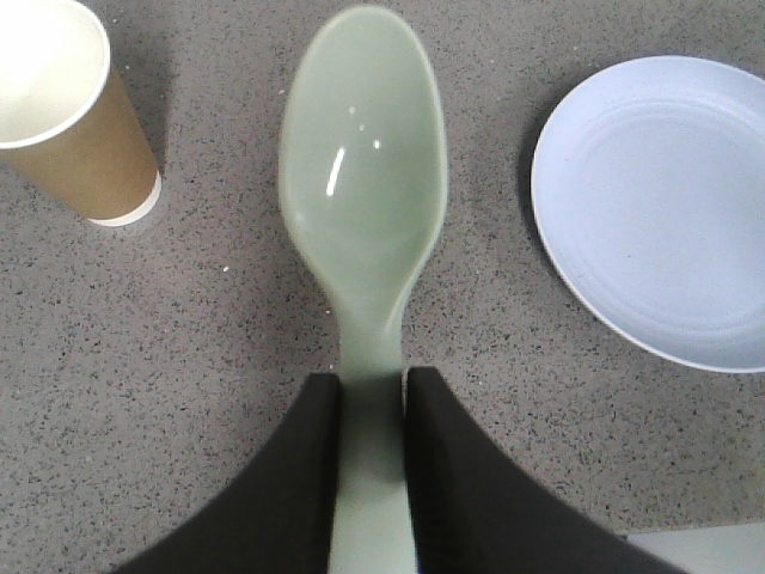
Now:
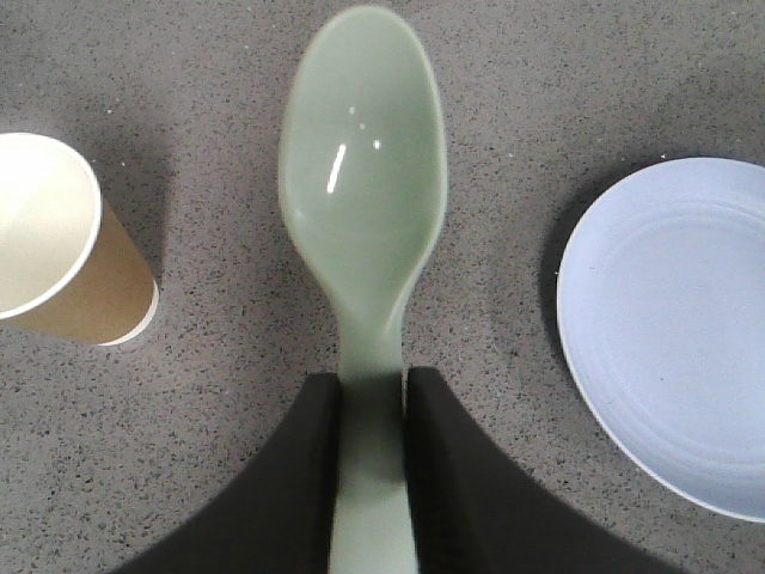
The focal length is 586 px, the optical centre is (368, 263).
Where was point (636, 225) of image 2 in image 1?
[608, 121]
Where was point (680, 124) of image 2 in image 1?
[652, 35]
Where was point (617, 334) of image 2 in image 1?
[588, 217]
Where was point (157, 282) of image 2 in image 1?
[159, 171]
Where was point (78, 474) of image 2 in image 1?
[87, 338]
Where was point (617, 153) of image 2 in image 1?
[592, 60]
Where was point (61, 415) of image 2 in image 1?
[71, 287]
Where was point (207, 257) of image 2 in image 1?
[206, 150]
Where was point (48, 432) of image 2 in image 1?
[59, 301]
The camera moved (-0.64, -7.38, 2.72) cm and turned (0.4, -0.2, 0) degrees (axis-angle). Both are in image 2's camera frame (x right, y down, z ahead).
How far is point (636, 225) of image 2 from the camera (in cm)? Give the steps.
In image 1: (608, 121)
Lens distortion: small
Without the rotation = (608, 121) rotated by (-0.4, 0.2, 0) degrees = (610, 125)
Disparity in y = 125 - 225 = -100 px
Pixels from centre = 125 - 263 = -138 px
Depth = (focal length * move down - pixels from centre * move ahead) / disparity = (586 * (-7.38) - (-138) * 2.72) / (-100) = (-4324.68 - (-375.36)) / (-100) = -3949.32 / (-100) = 39.5 cm
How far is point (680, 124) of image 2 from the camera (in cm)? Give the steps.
In image 1: (652, 35)
Lens distortion: small
Without the rotation = (652, 35) rotated by (-0.4, 0.2, 0) degrees = (654, 39)
Disparity in y = 39 - 124 = -85 px
Pixels from centre = 39 - 263 = -224 px
Depth = (focal length * move down - pixels from centre * move ahead) / disparity = (586 * (-7.38) - (-224) * 2.72) / (-85) = (-4324.68 - (-609.28)) / (-85) = -3715.4 / (-85) = 43.7 cm
